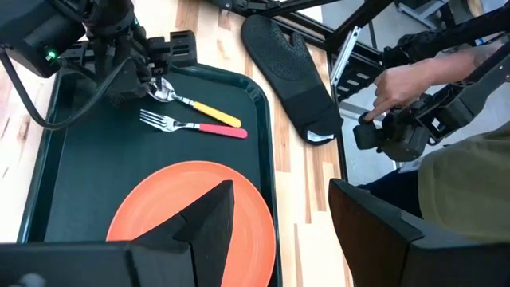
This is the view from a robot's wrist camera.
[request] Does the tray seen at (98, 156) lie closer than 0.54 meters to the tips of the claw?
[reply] Yep
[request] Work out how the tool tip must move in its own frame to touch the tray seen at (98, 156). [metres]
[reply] left: 0.25, down: 0.09, forward: 0.26
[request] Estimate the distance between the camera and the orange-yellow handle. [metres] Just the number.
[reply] 0.49
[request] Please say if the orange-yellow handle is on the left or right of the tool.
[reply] left
